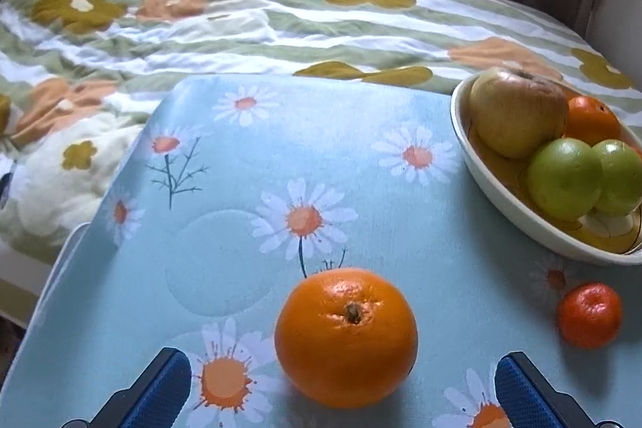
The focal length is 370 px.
[request] Is the small tangerine or the large orange at column 346, row 337 wider in reality?
[reply] large orange
[request] In relation to the large orange at column 346, row 337, is the cream bowl at column 497, row 194 right or left in the image?
[reply] right
[request] left or right: which way must the small tangerine shift to be centred horizontally in the frame?
[reply] left
[request] If the robot picked up the cream bowl at column 497, row 194, which way would it have to carry it in the image to reach the small tangerine, down or up?
[reply] down
